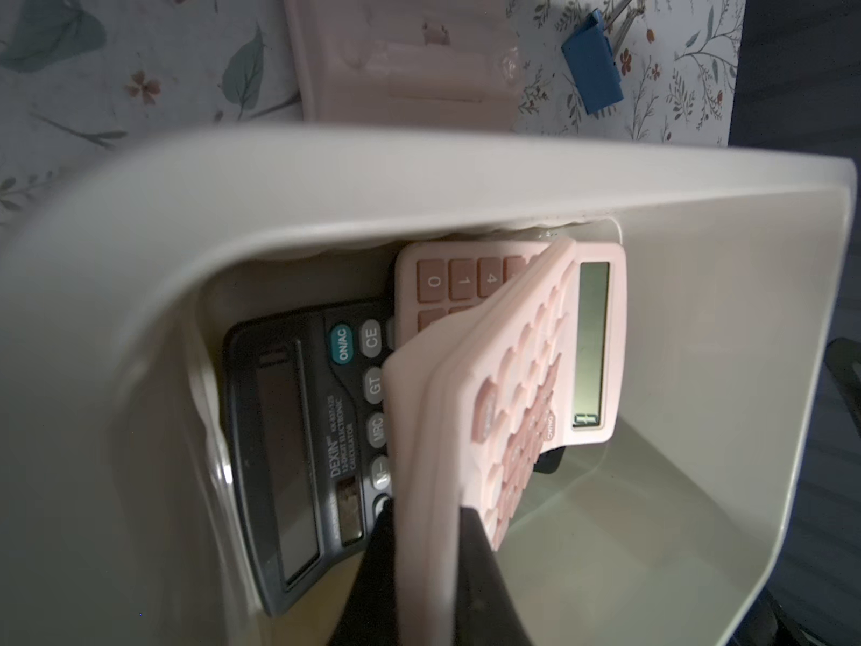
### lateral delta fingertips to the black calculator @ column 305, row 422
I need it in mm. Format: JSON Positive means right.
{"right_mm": -50}

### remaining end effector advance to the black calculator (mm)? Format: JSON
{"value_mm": 59}

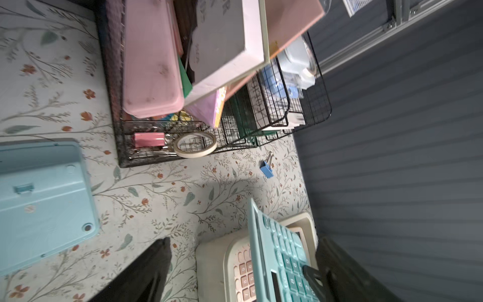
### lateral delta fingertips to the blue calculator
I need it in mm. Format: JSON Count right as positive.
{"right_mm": 48}

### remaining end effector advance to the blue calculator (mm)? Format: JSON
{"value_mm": 69}

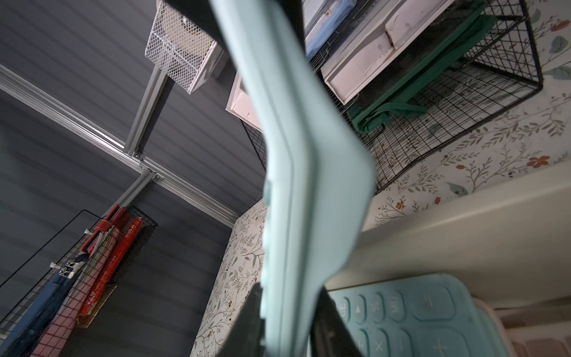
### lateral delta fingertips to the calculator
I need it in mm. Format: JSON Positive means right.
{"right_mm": 79}

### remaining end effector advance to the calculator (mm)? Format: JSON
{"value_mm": 9}

